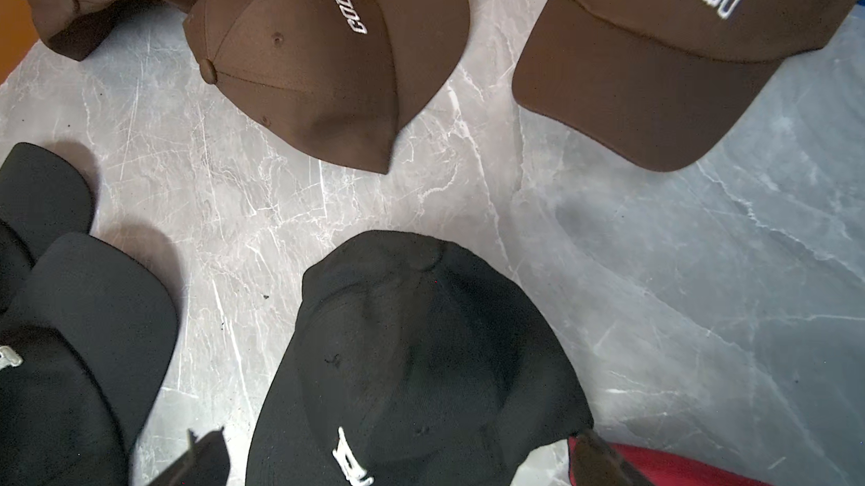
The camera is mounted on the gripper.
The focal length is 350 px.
Versus the brown cap at x=332, y=58, is the black cap at x=27, y=415 further right or further left in the image?
left

Considering only the vertical axis of the image, is the black cap at x=27, y=415 down or up from the brown cap at x=332, y=58?
down

Hey, if I nudge the gripper 70 millimeters forward, are the fingertips going to end up past the black cap at x=27, y=415?
No.

